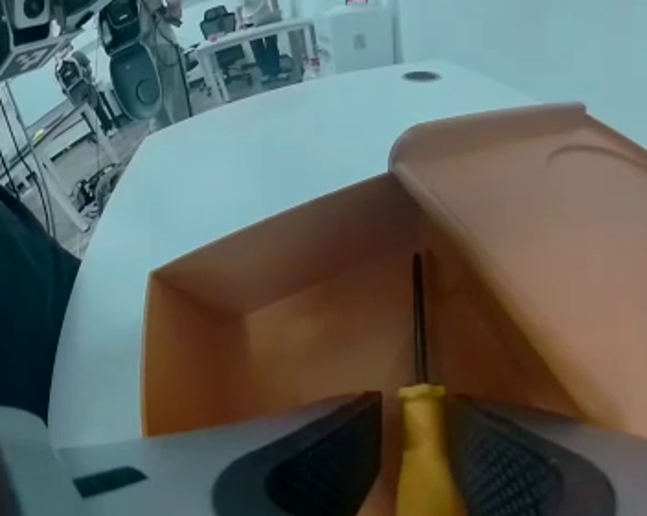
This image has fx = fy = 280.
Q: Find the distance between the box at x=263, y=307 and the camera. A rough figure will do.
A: 20 cm
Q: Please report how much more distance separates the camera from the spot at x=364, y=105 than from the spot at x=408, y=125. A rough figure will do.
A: 6 cm
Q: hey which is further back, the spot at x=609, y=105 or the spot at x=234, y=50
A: The spot at x=234, y=50
